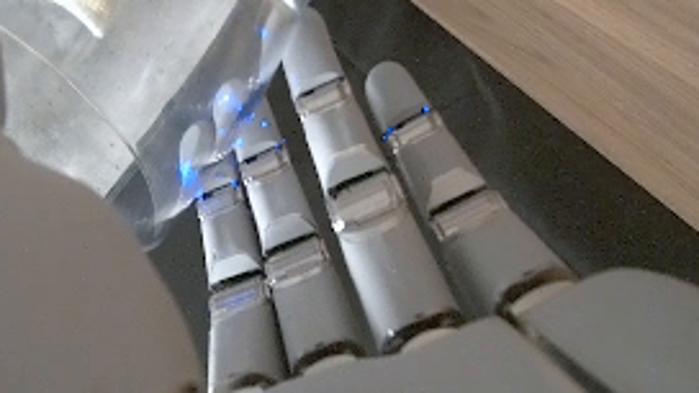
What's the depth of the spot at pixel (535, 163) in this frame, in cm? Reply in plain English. The spot at pixel (535, 163) sits 54.4 cm from the camera.
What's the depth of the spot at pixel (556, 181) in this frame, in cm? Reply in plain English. The spot at pixel (556, 181) sits 52.6 cm from the camera.
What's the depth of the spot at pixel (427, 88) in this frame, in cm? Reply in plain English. The spot at pixel (427, 88) sits 66.5 cm from the camera.
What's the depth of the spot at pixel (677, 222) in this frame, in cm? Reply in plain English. The spot at pixel (677, 222) sits 46.4 cm from the camera.
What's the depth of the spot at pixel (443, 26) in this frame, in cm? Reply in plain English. The spot at pixel (443, 26) sits 66.9 cm from the camera.
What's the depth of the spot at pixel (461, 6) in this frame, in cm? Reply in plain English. The spot at pixel (461, 6) sits 57.2 cm from the camera.
